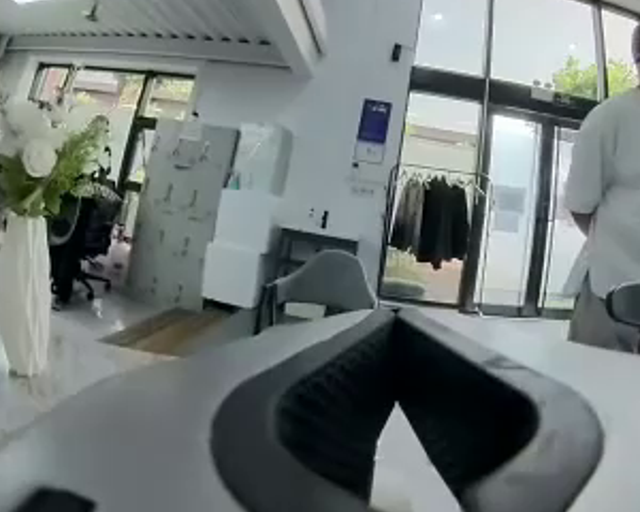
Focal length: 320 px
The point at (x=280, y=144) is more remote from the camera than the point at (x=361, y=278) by 4ft.
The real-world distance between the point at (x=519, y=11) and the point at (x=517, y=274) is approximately 11ft.
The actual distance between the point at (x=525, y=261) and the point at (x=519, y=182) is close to 3ft.
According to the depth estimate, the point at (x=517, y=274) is 11ft from the camera.
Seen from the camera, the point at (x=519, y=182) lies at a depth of 10ft.
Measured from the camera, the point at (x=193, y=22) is 9ft away.
